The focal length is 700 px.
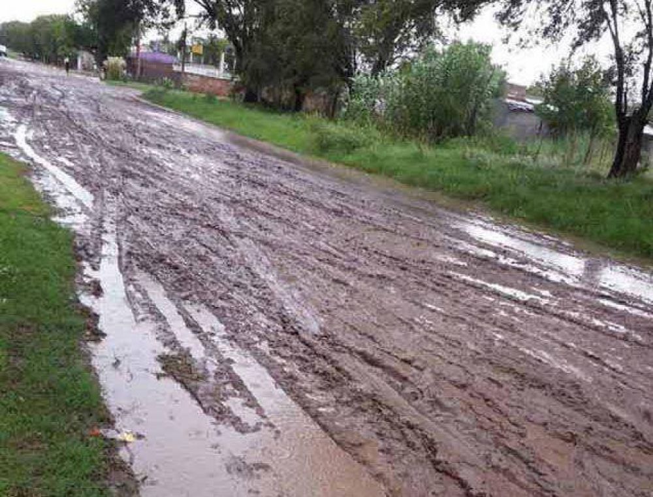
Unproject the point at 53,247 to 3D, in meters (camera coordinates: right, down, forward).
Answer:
(-3.11, -0.01, 7.95)

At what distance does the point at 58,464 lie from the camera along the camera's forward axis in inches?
157

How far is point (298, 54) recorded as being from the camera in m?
32.7

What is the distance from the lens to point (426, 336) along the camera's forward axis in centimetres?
657

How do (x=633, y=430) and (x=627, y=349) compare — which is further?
(x=627, y=349)

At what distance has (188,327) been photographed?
6438 mm

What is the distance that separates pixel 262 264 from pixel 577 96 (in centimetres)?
2610

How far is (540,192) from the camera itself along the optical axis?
15.4 m

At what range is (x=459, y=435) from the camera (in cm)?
484

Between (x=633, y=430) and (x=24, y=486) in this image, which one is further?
(x=633, y=430)

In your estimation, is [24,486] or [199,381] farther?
[199,381]

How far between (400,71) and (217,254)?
2209 cm

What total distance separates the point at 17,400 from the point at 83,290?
2571mm

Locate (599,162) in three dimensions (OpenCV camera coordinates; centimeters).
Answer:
(793, -249, 2025)

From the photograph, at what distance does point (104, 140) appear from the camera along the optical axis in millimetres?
17828

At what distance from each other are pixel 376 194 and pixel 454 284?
276 inches

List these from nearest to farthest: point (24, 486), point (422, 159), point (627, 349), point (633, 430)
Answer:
point (24, 486), point (633, 430), point (627, 349), point (422, 159)

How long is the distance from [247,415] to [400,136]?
66.2 ft

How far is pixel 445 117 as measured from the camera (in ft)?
83.3

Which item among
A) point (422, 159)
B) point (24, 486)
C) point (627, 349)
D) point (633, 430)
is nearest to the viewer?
point (24, 486)

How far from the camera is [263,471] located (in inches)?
171

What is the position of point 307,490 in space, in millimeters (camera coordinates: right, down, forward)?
(-112, 1455, 4191)

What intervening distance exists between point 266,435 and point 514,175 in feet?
44.5
